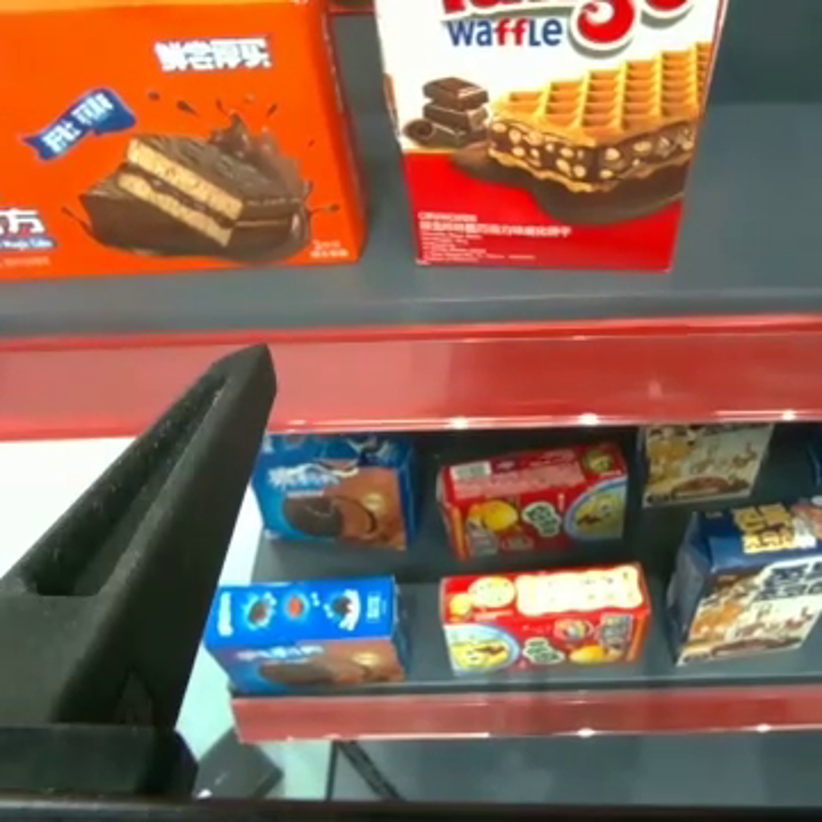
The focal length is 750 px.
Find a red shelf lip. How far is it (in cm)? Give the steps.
Location: (613, 373)
Opposite edges: (547, 323), (550, 423)
Size in the image = √((550 − 547)² + (423 − 323)²) = 100 px
Actual size ≈ 4.0 cm
Depth = focal length × actual size ÷ size in the image = 750 × 4.0 ÷ 100 = 30.0 cm
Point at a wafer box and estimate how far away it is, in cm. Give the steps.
Location: (546, 90)
Opposite edges: (398, 135), (697, 135)
Size in the image = 697 − 398 = 299 px
Actual size ≈ 9.8 cm
Depth = focal length × actual size ÷ size in the image = 750 × 9.8 ÷ 299 = 24.6 cm
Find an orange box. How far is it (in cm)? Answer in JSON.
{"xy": [55, 138], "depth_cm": 24.7}
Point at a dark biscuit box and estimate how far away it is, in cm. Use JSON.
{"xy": [300, 635], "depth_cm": 53.3}
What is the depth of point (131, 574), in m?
0.081
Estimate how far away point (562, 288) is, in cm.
28.3
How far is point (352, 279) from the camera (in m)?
0.292
